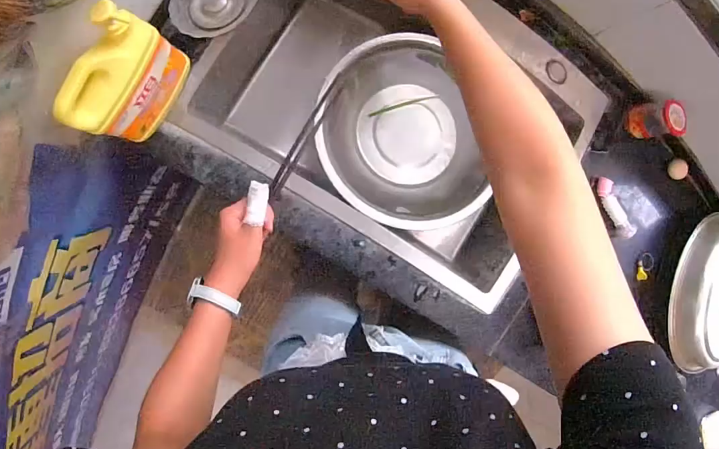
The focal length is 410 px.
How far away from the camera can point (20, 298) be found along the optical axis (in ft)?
1.618

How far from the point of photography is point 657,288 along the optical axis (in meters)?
0.646

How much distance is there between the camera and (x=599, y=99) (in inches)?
23.91

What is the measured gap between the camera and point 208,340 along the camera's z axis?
40.2 cm

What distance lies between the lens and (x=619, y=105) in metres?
0.608

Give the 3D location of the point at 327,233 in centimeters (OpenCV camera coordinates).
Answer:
(-4.6, 1.3, 60.1)

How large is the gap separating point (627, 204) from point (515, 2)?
0.398 metres

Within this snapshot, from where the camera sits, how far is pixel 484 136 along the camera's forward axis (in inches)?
12.88

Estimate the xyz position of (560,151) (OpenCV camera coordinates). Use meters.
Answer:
(0.148, -0.057, 0.275)

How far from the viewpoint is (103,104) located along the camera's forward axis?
0.374m

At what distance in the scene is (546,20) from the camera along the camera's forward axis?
56.9 cm

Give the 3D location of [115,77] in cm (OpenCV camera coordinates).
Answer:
(-26.1, -17.1, 37.4)

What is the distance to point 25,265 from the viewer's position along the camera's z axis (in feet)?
1.563
